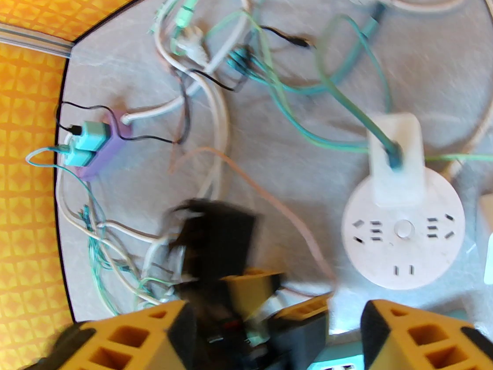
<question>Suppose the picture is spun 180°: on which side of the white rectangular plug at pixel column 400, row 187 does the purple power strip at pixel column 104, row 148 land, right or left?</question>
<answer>right</answer>
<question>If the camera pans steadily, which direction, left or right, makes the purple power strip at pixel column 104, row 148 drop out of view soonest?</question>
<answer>right</answer>
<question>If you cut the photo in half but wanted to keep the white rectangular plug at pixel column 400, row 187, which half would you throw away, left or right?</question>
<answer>left</answer>
